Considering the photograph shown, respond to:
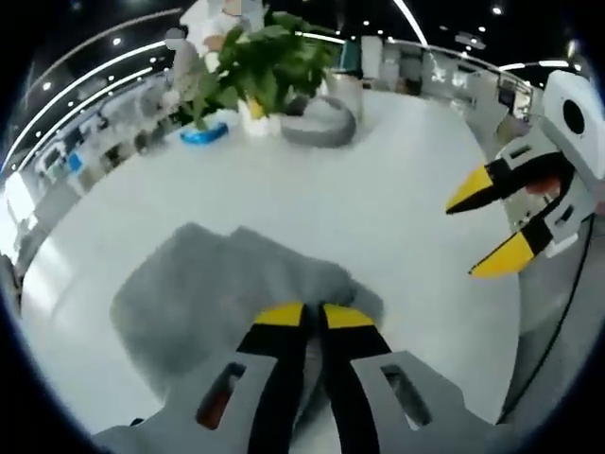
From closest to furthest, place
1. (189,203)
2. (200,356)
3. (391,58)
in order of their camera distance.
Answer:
(200,356) → (189,203) → (391,58)

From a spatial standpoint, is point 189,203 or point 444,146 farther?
point 444,146

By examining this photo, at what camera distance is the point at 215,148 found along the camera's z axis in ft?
1.511

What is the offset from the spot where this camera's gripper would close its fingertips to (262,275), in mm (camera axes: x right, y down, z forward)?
(-32, -10, 16)

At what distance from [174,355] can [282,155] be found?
0.364m

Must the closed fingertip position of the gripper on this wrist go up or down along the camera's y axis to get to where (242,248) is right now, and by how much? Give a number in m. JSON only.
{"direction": "up", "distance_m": 0.028}

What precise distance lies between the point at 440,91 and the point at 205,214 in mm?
6096

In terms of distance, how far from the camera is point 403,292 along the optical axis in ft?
0.527

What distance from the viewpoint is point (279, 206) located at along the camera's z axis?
0.261 meters

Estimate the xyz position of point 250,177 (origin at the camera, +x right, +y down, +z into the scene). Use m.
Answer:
(-0.101, -0.074, 0.325)

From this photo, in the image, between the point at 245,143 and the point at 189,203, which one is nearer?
the point at 189,203

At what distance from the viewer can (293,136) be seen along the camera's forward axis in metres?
0.406

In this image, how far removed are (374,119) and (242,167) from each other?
457 mm

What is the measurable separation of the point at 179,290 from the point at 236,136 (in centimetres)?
49.0

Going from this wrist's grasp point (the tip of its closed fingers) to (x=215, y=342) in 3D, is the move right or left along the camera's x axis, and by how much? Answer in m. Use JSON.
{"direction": "left", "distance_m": 0.062}

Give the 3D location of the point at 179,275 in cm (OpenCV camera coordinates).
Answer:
(-10.8, 4.5, 13.6)

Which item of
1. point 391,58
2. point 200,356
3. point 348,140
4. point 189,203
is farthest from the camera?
point 391,58

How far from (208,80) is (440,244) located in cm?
52.5

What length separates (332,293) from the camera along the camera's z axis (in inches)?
5.21

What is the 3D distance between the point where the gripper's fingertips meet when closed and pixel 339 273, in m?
0.032

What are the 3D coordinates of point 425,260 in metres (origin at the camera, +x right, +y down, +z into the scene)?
(0.122, 0.042, 0.183)

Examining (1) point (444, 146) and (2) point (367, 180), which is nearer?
(2) point (367, 180)

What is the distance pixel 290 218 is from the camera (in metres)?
0.244

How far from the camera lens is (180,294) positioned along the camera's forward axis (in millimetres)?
125

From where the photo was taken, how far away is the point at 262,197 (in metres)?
0.280

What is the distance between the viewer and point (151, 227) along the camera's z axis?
24.8 cm

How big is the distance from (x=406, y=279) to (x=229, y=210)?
23.3cm
